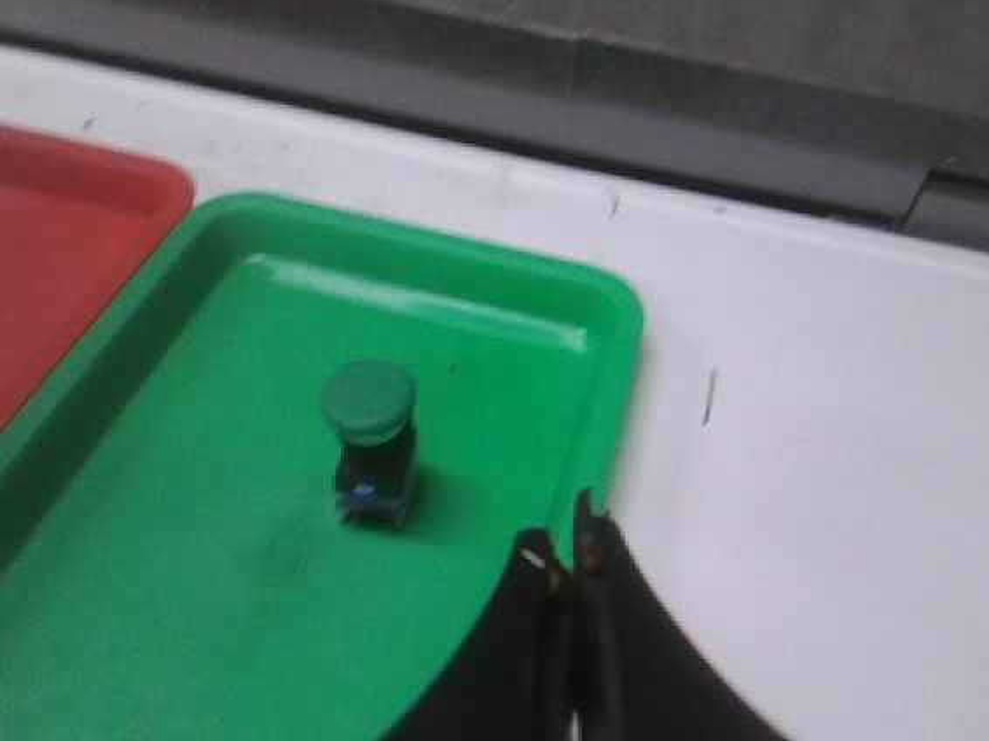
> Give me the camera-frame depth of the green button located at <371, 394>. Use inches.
The camera is 14 in from the green button located at <371, 394>.
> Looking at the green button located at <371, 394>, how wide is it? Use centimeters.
I'd say 4 cm.
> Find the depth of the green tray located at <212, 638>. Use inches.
14 in.
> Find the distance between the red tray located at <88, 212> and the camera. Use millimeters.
Somewhere near 510 mm.
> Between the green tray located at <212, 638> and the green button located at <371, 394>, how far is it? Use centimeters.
roughly 12 cm
